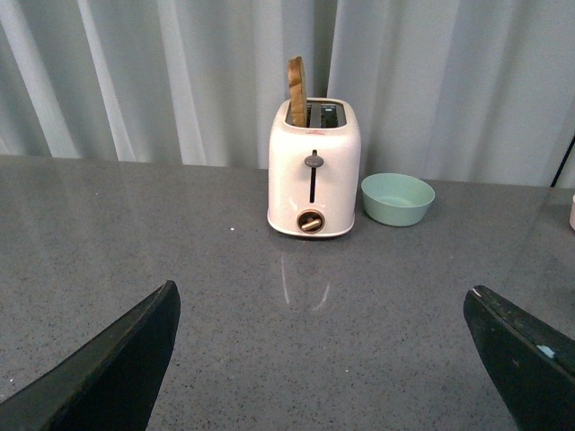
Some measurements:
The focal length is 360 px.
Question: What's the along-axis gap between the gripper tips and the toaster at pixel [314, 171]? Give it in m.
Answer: roughly 0.361 meters

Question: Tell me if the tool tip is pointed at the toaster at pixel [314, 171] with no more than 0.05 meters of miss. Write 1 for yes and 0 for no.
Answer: 0

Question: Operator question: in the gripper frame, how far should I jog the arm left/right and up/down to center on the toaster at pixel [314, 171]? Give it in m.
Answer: right by 0.027 meters; down by 0.110 meters

